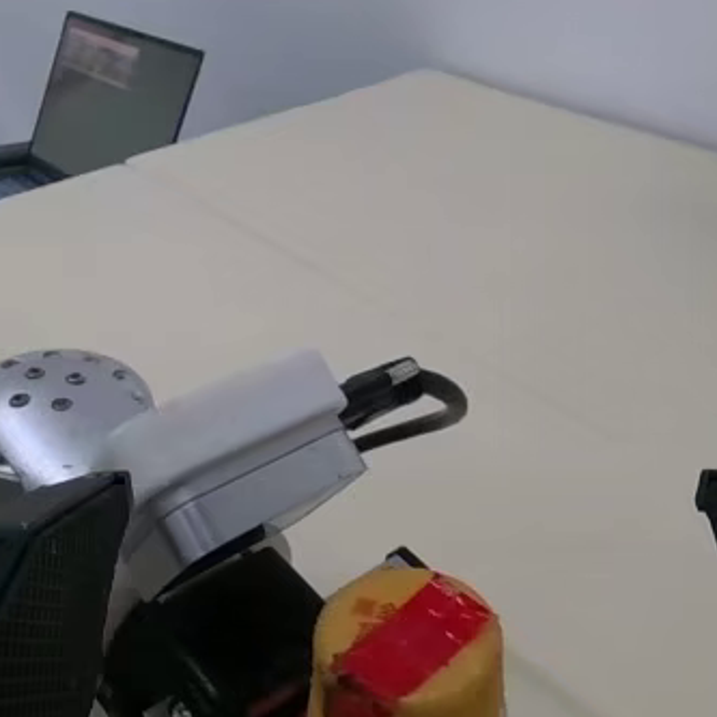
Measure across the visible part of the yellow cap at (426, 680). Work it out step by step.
Real size ≈ 2.9 cm
Opposite edges: (313, 680), (502, 680)
Apparent size = 502 - 313 = 189 px
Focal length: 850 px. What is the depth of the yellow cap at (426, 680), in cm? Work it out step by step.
Depth = focal length · real size / apparent size = 850 · 2.9 / 189 = 13.0 cm
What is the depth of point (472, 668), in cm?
12.6
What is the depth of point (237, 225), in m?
0.64
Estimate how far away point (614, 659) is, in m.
0.31
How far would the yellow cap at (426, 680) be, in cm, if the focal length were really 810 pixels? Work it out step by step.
Depth = focal length · real size / apparent size = 810 · 2.9 / 189 = 12.4 cm
